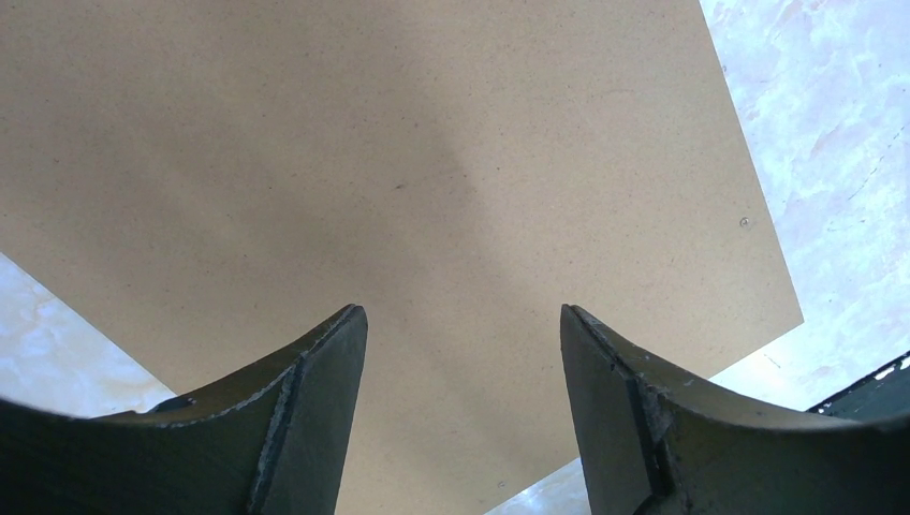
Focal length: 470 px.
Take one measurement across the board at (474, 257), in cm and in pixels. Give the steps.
Real size ≈ 37.7 cm
Opposite edges: (10, 257), (782, 257)
Apparent size = 782 - 10 = 772 px
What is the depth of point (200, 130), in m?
0.19
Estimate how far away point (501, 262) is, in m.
0.23
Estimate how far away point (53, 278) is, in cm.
20.1
